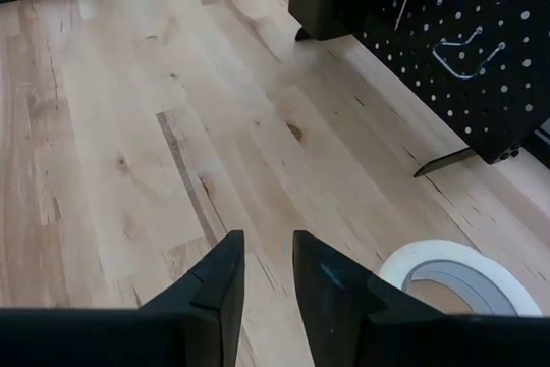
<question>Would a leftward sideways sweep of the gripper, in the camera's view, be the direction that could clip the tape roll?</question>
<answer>no</answer>
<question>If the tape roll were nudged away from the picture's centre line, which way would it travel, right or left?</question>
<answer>right</answer>
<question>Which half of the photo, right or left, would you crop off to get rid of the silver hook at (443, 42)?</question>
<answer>right</answer>
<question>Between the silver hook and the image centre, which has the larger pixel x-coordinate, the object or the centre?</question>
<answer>the object</answer>
